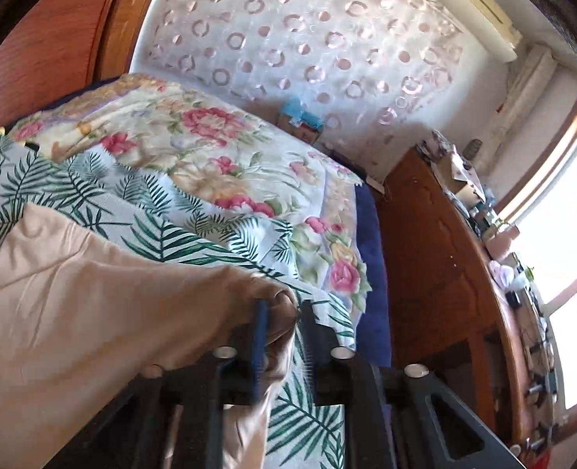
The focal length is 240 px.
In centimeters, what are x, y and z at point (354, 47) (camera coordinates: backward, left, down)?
(-127.0, -45.9, -128.5)

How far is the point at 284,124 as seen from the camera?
5.035 ft

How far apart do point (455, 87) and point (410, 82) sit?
0.407 m

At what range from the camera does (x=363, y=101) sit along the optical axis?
1.543 m

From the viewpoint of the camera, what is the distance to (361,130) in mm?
1690

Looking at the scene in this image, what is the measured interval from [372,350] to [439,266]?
821 mm

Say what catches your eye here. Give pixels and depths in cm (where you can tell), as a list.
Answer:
- garment (73, 292)
- wooden cabinet (453, 276): 103.6 cm
- floral quilt (191, 135): 82.2 cm

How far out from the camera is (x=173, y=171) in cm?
66.5

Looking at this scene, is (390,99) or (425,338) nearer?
(425,338)

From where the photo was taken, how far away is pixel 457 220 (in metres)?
1.126

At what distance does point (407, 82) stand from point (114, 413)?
197.9 centimetres

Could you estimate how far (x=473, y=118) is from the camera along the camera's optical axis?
1.429m

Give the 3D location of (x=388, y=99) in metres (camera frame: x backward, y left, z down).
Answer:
(-1.487, -0.732, -0.994)

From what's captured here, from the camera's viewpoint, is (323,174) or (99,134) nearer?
(99,134)

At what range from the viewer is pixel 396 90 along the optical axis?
1425 millimetres

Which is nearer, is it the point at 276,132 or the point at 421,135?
the point at 276,132

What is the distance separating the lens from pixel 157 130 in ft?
2.459

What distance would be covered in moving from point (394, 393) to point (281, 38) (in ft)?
6.073
